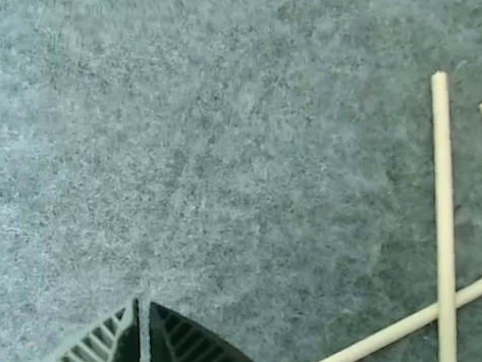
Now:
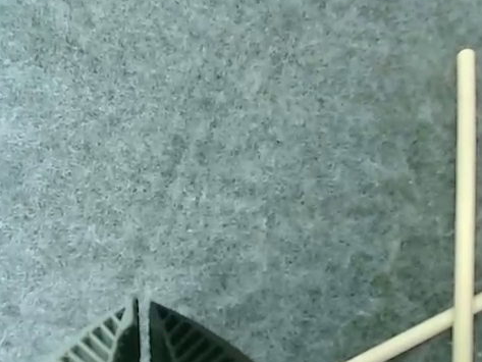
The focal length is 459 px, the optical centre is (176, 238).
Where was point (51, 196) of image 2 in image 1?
[65, 204]
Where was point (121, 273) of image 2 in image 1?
[128, 275]
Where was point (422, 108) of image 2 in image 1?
[398, 127]
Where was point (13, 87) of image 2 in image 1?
[31, 107]
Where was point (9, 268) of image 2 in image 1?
[26, 270]
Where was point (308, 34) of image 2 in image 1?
[295, 60]
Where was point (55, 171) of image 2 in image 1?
[68, 182]
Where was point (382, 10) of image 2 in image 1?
[363, 38]
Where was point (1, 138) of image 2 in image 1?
[19, 152]
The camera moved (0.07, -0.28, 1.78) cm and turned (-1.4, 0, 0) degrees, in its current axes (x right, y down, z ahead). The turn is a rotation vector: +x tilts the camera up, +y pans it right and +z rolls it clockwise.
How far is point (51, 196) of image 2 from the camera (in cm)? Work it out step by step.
In image 1: (65, 204)
Lens distortion: small
With the camera's turn undone = (65, 204) rotated by (1.4, 0, 0) degrees = (65, 193)
Shift in x = 65 - 51 = 14 px
Pixels from centre = 65 - 176 = -111 px
Depth = (focal length * move right - pixels from centre * move ahead) / shift = (459 * 0.07 - (-111) * 1.78) / 14 = (32.13 - (-197.58)) / 14 = 229.71 / 14 = 16.4 cm
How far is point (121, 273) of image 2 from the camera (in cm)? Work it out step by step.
In image 1: (128, 275)
Lens distortion: small
With the camera's turn undone = (128, 275) rotated by (1.4, 0, 0) degrees = (128, 264)
Shift in y = 264 - 273 = -9 px, too small to triangulate
Estimated depth ≈ 17.0 cm
